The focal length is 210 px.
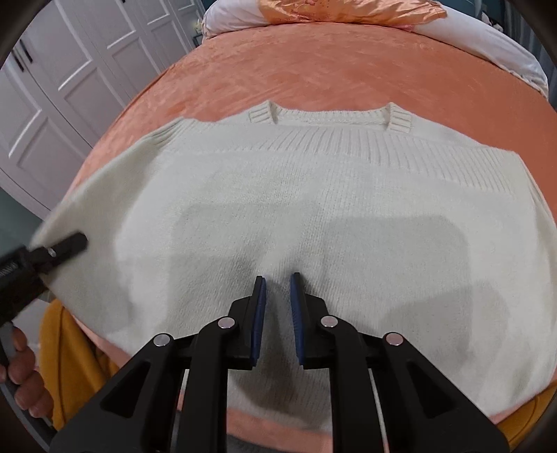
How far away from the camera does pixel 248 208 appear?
0.152 meters

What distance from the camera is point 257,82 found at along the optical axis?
0.997 feet

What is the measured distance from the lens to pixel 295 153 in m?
0.173

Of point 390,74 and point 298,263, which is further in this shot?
point 390,74

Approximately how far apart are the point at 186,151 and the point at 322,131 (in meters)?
0.145

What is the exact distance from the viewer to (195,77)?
15.57 inches

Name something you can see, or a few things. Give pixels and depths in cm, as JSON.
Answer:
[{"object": "cream sweater", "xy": [313, 208], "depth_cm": 14.1}, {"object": "orange bed", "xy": [313, 70], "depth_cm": 29.2}]

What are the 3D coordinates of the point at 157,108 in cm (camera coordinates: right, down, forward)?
(-26.1, -25.3, 35.6)

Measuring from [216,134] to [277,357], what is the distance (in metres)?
0.217

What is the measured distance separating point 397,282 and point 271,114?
209 millimetres

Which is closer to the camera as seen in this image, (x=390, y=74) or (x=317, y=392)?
(x=317, y=392)

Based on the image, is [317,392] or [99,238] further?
[99,238]

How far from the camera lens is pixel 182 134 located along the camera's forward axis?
0.229 m

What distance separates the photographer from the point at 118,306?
0.138 metres

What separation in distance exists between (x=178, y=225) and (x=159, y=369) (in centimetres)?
12.6

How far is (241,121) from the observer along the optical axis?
227mm

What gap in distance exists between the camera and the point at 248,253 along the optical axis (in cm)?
13.4

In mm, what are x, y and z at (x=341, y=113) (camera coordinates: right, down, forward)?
(68, -126, 207)
